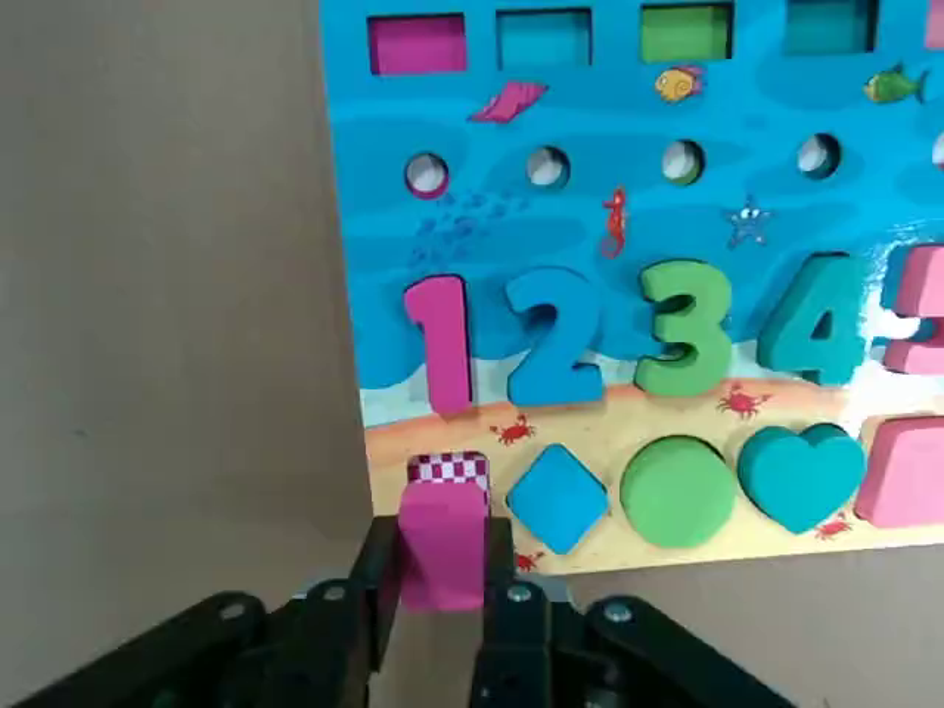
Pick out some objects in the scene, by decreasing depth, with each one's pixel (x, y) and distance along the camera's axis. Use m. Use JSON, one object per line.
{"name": "teal heart block", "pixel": [800, 481], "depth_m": 0.177}
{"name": "green circle block", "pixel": [677, 491], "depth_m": 0.176}
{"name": "blue diamond block", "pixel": [558, 499], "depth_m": 0.175}
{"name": "teal number four", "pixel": [813, 332], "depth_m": 0.170}
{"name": "blue number two", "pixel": [550, 373], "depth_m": 0.166}
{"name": "green number three", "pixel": [695, 329], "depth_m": 0.163}
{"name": "pink number one", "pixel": [435, 303], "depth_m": 0.159}
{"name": "blue puzzle board", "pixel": [486, 143], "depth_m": 0.154}
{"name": "pink square block", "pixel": [412, 44], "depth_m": 0.148}

